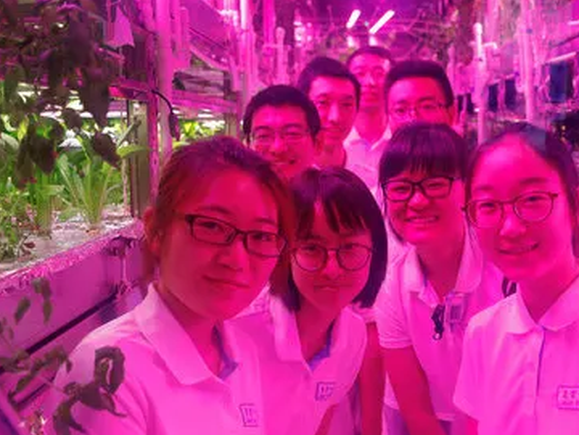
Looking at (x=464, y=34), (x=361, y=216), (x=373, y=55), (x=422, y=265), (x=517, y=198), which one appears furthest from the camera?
(x=464, y=34)

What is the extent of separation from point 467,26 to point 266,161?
5320 mm

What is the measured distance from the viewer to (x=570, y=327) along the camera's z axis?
1.14 metres

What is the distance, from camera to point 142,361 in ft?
3.51

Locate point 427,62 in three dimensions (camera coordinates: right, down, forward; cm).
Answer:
(54, -60, 274)

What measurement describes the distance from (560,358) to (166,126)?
1.30m

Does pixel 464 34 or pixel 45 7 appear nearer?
pixel 45 7

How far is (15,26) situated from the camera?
46.5 inches

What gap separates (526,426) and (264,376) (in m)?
0.52

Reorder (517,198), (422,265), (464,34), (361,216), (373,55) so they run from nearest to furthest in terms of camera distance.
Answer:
(517,198)
(361,216)
(422,265)
(373,55)
(464,34)

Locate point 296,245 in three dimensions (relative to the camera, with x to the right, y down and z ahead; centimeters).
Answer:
(1, 5, 130)

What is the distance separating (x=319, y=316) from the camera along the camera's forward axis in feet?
4.79

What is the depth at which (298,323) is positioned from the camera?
144 cm

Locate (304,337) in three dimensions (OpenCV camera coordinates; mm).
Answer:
(33, 247, 1463)

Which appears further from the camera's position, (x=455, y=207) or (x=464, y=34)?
(x=464, y=34)

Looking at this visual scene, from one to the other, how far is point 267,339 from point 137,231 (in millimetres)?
468

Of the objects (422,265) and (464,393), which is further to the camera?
(422,265)

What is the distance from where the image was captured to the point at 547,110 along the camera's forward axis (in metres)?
2.74

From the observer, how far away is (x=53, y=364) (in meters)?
1.06

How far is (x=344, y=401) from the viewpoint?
1.79m

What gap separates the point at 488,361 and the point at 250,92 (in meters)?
3.12

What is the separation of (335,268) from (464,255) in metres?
0.43

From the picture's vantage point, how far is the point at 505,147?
1.15 m
